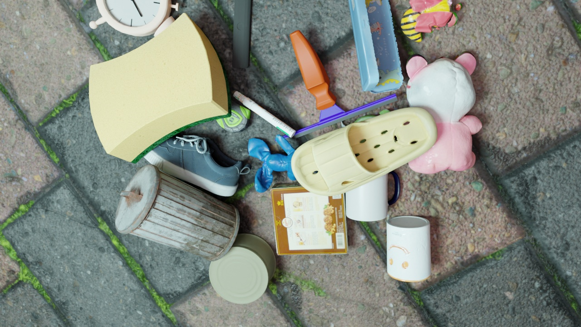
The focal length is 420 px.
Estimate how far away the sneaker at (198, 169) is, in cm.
83.4
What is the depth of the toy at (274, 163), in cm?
81.1
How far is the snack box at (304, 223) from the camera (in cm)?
84.2
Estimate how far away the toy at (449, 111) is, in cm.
73.9
